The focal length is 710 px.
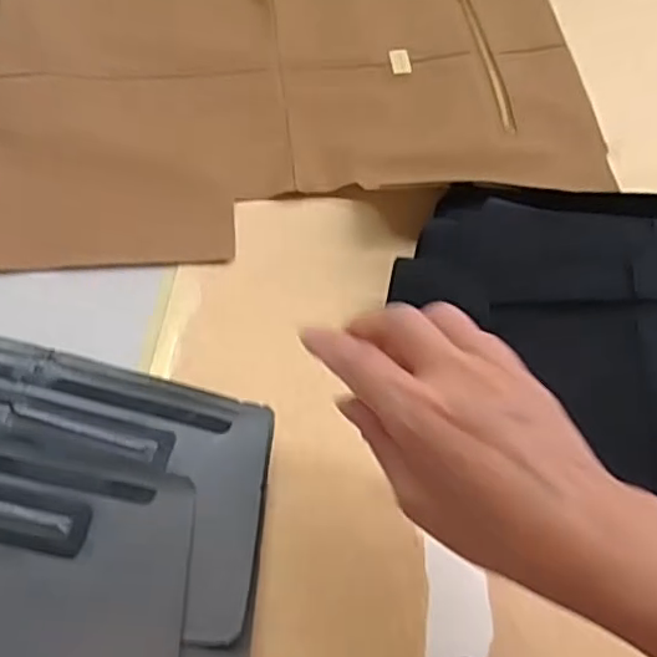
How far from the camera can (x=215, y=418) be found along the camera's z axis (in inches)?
15.31

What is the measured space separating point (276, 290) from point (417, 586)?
197 millimetres

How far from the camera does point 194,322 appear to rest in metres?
0.429

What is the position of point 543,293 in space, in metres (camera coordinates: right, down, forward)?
(0.125, -0.020, 0.423)

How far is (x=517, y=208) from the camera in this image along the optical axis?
43.4 centimetres

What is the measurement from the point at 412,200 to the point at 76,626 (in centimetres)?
32.3

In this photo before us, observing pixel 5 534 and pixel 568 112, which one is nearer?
pixel 5 534

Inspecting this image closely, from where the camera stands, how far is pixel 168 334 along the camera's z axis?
1.385 feet

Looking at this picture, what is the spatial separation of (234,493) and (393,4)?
0.436 m

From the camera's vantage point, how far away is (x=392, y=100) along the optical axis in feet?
1.772

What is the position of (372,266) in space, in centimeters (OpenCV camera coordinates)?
(2.8, -3.9, 45.6)

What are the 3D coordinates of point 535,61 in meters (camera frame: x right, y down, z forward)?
(0.157, -0.203, 0.564)

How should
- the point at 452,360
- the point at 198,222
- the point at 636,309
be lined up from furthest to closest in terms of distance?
the point at 198,222 → the point at 636,309 → the point at 452,360

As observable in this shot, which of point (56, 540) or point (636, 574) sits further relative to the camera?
point (56, 540)

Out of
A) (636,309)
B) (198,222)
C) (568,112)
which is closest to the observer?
(636,309)

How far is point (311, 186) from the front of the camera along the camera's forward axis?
49.0 centimetres

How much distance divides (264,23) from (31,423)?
0.379m

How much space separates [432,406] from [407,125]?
30.7cm

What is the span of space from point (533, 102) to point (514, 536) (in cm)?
37.8

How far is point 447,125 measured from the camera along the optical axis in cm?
52.7

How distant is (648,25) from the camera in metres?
0.643

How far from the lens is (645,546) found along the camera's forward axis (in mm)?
250

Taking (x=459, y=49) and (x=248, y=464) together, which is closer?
(x=248, y=464)
